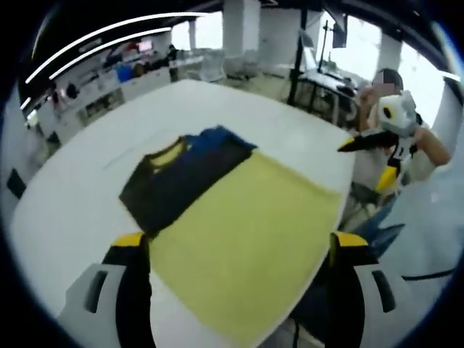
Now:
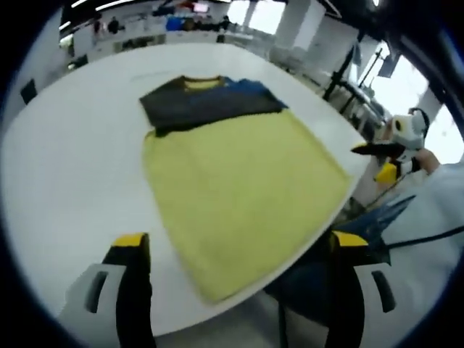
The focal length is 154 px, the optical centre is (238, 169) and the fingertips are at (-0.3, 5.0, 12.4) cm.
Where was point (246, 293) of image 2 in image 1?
[268, 332]
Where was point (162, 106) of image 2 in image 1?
[141, 201]
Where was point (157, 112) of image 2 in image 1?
[140, 212]
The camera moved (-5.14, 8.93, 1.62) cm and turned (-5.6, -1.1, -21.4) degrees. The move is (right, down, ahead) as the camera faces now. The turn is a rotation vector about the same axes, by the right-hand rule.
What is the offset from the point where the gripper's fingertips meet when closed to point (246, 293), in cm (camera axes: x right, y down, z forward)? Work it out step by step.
Match in image 1: (268, 332)
Lens distortion: too large to triangulate
Depth: about 13.0 cm
Right of the camera: about 0.9 cm
Down from the camera: about 13.8 cm
Offset = (right, down, depth) - fingertips = (0.9, 13.8, 13.0) - (-0.3, 5.0, 12.4) = (1.2, 8.8, 0.6) cm
Would closing now pinch that exact spot? no
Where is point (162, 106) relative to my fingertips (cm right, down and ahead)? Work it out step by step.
Match in image 1: (141, 201)
Lens distortion: too large to triangulate
Depth: about 25.9 cm
Right of the camera: about -15.0 cm
Down from the camera: about -12.6 cm
Offset = (right, down, depth) - fingertips = (-15.0, -12.6, 25.9) - (-0.3, 5.0, 12.4) = (-14.7, -17.6, 13.5) cm
Would closing now pinch that exact spot? no
